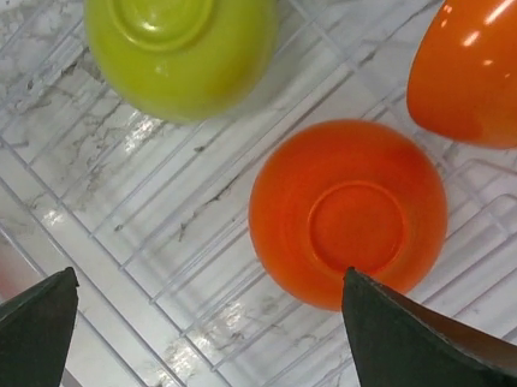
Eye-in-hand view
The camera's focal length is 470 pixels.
1. How far forward is the outer orange bowl seen at (506, 71), measured from the fingertips along where the gripper points? No need to be exact.
Ignoring sideways offset, the outer orange bowl seen at (506, 71) is ahead of the fingertips along the gripper's axis by 8 cm.
2. Would lining up on the outer orange bowl seen at (506, 71) mean heading right?
yes
